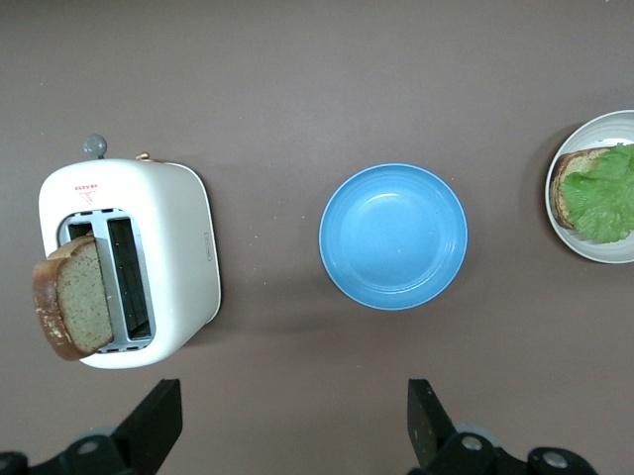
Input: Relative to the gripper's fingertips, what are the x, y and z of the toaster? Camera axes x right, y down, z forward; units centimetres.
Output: (-16.7, -9.7, 22.1)
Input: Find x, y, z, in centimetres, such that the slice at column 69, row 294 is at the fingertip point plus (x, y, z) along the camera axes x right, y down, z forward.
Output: (-21.4, -1.5, 17.7)
